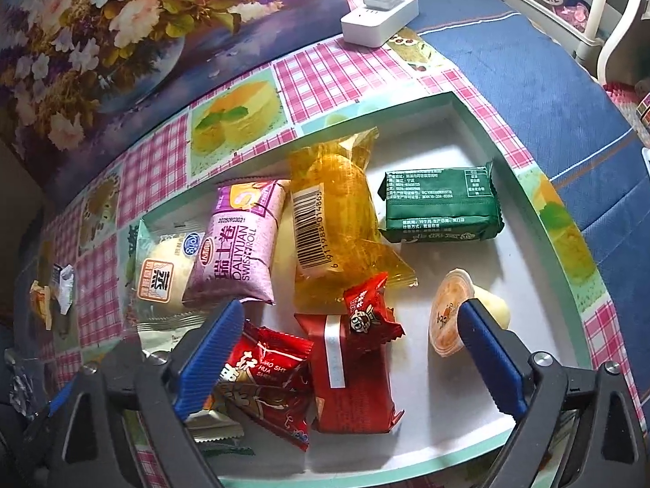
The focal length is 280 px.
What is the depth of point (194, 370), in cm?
6.4
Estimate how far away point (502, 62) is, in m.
0.234
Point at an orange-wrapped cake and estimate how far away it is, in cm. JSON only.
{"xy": [338, 222], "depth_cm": 15.0}
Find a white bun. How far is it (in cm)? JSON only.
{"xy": [164, 272], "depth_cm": 16.5}
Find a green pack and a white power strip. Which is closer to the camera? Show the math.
Green pack: pixel (443, 203), depth ≈ 16.2 cm
White power strip: pixel (379, 16), depth ≈ 25.2 cm
Compare the depths: 16.2 < 25.2
Answer: green pack
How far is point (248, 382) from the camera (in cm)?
12.4
